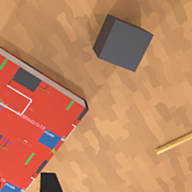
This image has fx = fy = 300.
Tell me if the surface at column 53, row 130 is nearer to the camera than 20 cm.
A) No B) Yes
A
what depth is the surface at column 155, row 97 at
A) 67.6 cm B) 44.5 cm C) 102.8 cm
B
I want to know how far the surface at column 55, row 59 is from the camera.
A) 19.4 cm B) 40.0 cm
B
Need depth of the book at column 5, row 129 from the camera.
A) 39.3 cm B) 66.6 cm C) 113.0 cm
A
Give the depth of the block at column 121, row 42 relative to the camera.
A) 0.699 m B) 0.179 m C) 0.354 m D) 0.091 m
C
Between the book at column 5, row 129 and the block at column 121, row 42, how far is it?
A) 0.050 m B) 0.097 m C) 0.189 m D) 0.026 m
C
